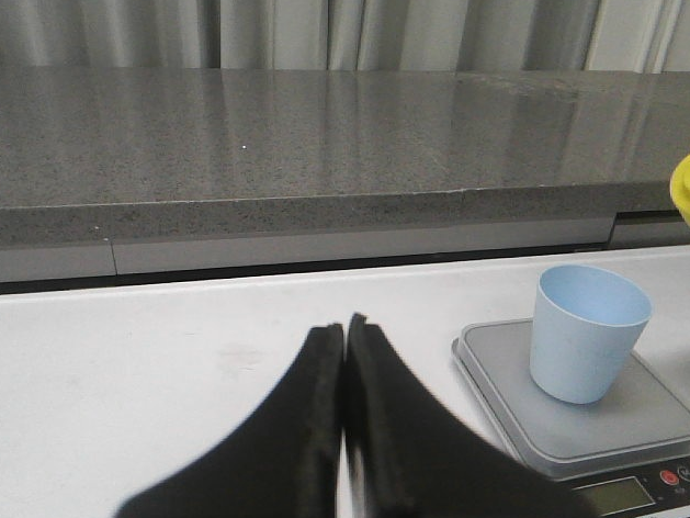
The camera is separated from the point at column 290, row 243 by 0.588 meters.
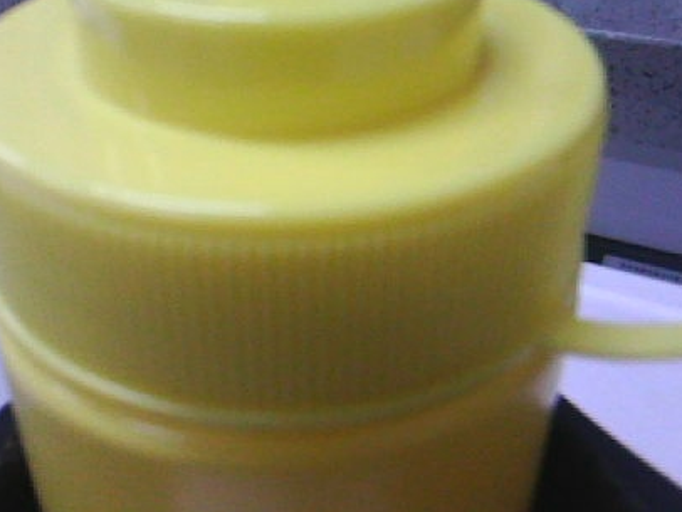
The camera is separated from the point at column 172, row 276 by 0.060 meters.
